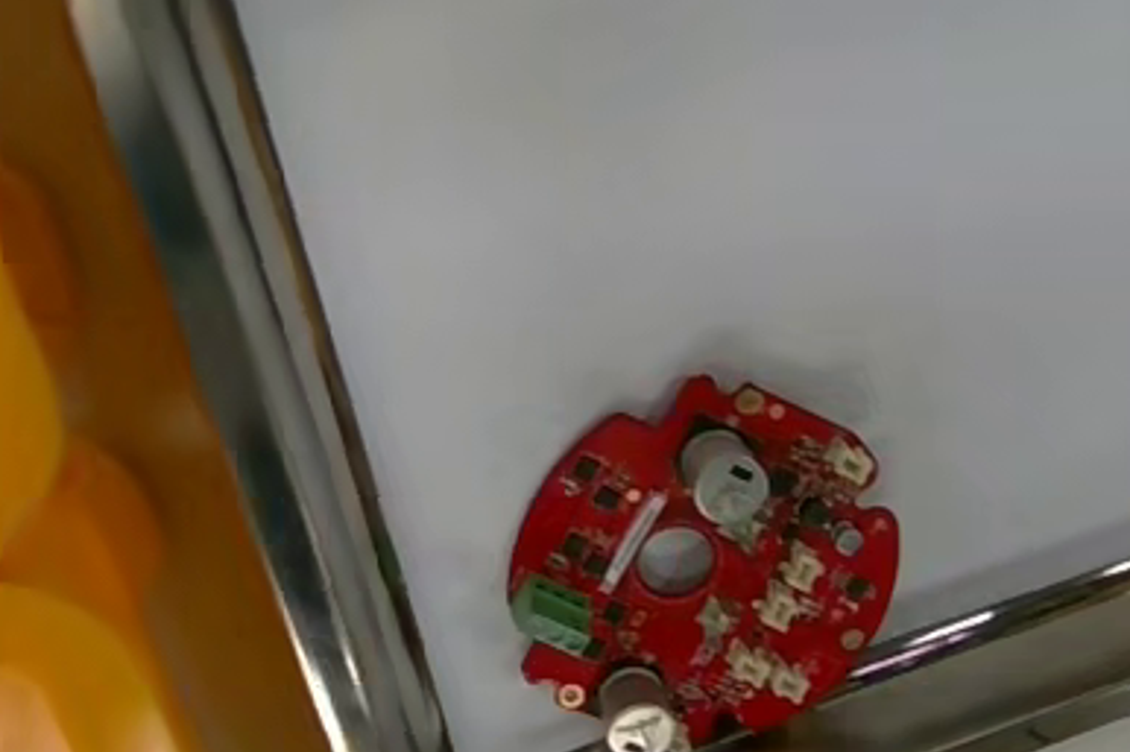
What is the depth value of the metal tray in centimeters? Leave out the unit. 20.1
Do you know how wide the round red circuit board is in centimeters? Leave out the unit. 8.6
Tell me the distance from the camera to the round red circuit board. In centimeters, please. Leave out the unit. 27.0
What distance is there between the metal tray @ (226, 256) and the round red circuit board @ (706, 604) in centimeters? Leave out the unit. 14.4
